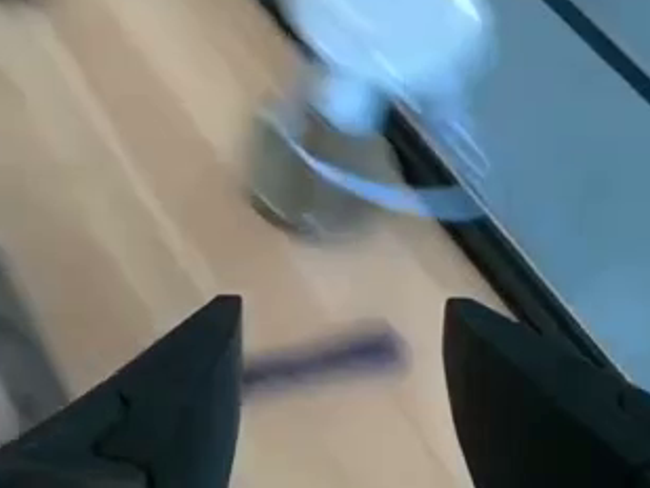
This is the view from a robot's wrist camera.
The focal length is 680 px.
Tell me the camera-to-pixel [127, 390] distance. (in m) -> 0.072
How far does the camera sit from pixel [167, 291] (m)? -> 0.400
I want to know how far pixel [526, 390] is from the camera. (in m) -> 0.080
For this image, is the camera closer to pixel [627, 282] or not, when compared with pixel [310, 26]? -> no
